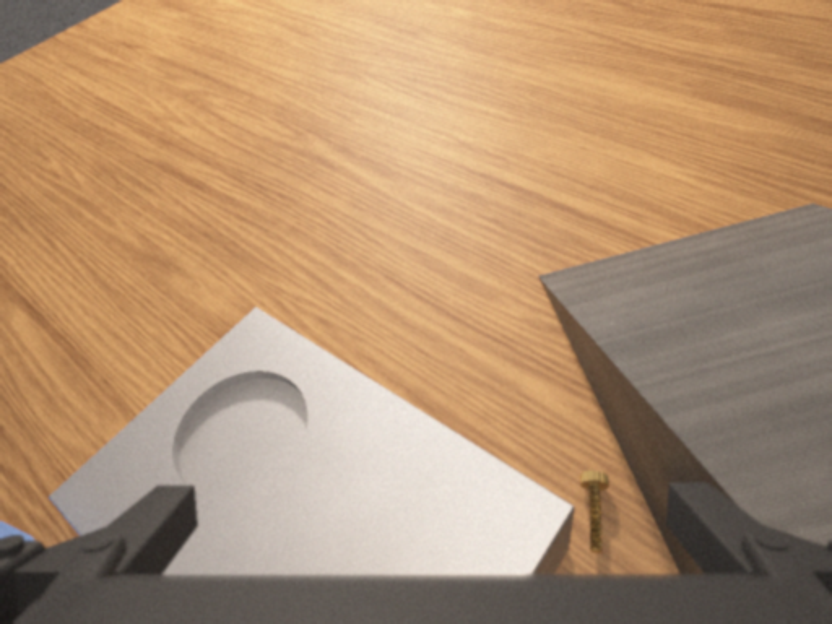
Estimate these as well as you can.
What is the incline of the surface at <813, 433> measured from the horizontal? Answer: 25°.
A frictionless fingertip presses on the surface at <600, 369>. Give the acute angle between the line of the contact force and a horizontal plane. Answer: 0°.
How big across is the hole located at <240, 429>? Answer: 0.047 m.
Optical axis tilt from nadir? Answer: 40°.
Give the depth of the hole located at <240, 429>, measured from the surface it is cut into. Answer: 0.005 m.
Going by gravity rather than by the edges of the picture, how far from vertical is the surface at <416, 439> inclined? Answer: 90°.
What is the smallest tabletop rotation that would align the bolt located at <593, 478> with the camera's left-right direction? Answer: 81°.
